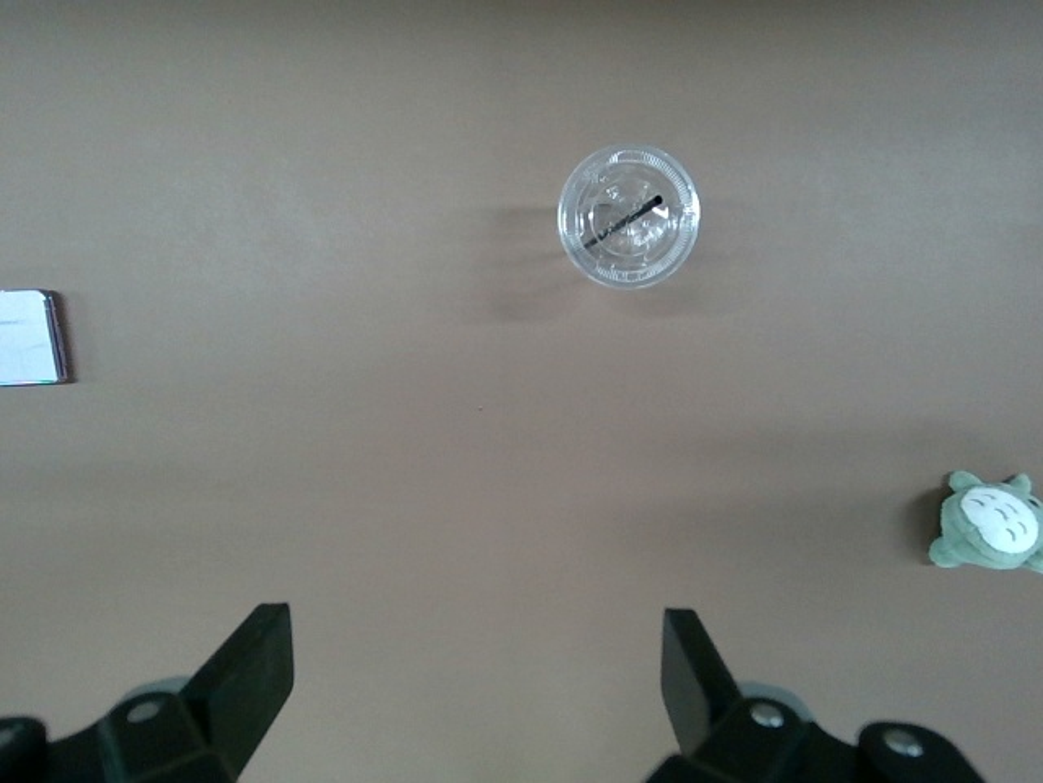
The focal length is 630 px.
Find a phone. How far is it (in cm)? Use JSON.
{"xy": [30, 330], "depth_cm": 57.2}
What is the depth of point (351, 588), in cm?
63.0
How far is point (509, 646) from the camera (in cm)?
63.8
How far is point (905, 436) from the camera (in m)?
0.602
